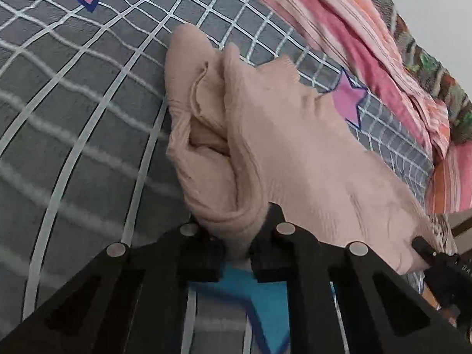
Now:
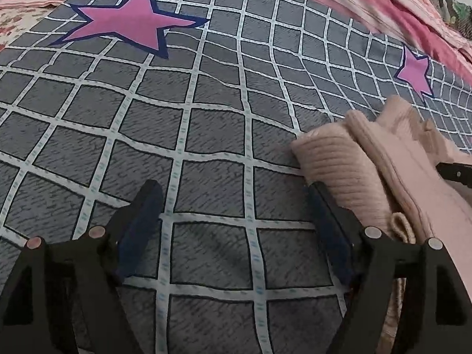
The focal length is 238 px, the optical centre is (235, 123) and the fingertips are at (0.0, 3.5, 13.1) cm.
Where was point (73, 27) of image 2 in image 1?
out of view
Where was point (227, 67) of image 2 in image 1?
[138, 32]
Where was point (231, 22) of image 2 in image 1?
out of view
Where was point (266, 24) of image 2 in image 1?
[201, 9]
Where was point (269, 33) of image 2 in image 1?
[200, 18]
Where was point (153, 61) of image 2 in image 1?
[80, 11]
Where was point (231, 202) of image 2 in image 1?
[74, 125]
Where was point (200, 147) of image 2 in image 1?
[74, 79]
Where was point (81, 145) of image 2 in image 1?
out of view
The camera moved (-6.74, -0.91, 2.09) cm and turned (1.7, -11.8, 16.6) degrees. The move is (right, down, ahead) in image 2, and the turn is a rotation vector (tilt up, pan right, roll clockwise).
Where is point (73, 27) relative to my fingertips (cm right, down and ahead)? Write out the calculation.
Same point in image 1: out of view, so can't triangulate
Depth ≈ 20.1 cm
Right of the camera ≈ -17.7 cm
Down from the camera ≈ -10.5 cm
From the fingertips = (right, down, depth) - fingertips = (-17.7, -10.5, 20.1) - (0.0, 3.5, 13.1) = (-17.7, -14.0, 7.0) cm
Between the fingers? no
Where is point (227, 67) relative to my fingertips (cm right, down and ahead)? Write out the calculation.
Same point in image 1: (138, 32)
Lens distortion: too large to triangulate
Depth ≈ 21.6 cm
Right of the camera = (x - centre x) · depth / focal length = (227 - 235) · 21.6 / 238 = -0.7 cm
Down from the camera = (y - centre y) · depth / focal length = (67 - 123) · 21.6 / 238 = -5.1 cm
From the fingertips = (right, down, depth) - fingertips = (-0.7, -5.1, 21.6) - (0.0, 3.5, 13.1) = (-0.7, -8.6, 8.5) cm
Between the fingers? no
